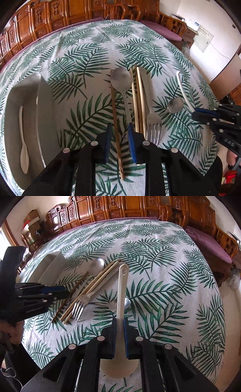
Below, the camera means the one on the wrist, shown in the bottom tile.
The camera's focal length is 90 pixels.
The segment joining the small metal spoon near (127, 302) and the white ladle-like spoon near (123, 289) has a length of fifty-three millimetres.
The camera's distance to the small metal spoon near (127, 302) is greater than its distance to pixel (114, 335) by eighty-three millimetres.
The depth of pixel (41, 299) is one hundred six millimetres.
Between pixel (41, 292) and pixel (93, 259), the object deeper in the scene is pixel (93, 259).
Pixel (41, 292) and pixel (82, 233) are four hundred seventy-eight millimetres apart.
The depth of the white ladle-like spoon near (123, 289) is one hundred twenty-one millimetres.
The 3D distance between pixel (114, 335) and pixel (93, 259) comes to two hundred thirty-seven millimetres.
